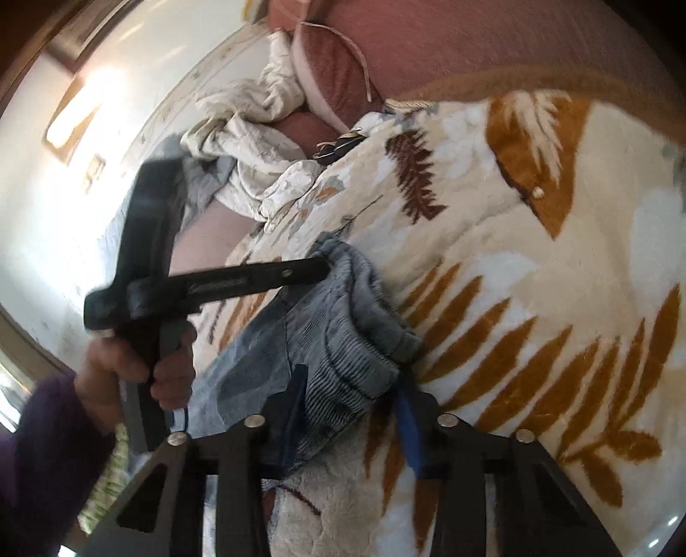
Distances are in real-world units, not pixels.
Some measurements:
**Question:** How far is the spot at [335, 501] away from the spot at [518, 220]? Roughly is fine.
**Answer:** 174 mm.

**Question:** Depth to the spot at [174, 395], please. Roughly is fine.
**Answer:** 152 mm.

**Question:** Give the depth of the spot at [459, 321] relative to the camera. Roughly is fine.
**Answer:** 114 mm.

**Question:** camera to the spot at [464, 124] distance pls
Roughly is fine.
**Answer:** 182 mm.

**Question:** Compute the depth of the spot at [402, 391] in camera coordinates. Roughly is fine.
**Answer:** 98 mm.

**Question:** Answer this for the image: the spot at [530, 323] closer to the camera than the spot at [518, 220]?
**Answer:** Yes.

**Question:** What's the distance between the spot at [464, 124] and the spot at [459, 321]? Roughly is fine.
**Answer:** 192 mm.

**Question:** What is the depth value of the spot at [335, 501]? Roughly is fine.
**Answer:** 104 mm.

